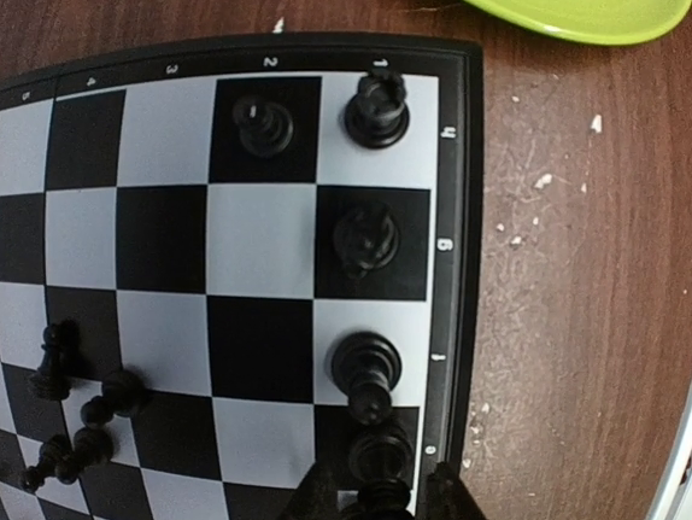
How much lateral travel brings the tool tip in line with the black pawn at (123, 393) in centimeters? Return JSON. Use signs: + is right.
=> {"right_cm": -7.9}
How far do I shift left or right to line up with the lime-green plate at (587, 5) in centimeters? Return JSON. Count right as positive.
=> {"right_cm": 7.4}
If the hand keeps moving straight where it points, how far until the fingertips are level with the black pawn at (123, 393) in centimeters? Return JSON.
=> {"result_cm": 1.5}
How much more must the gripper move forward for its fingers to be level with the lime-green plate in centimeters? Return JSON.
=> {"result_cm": 8.0}
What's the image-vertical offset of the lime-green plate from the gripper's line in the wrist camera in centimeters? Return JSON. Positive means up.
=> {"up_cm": 12.7}
